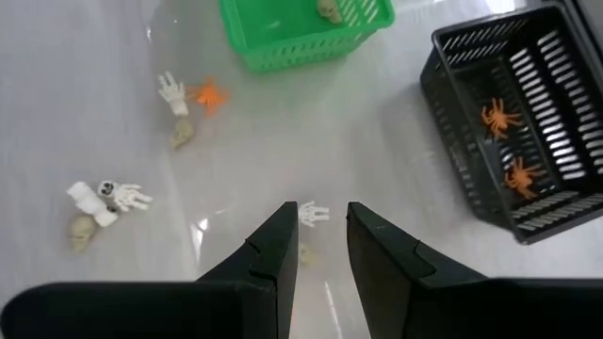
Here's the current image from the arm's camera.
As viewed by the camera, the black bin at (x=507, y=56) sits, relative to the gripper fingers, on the right.
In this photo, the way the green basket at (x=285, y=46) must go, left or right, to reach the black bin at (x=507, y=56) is right.
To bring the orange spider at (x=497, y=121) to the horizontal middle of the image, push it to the left.
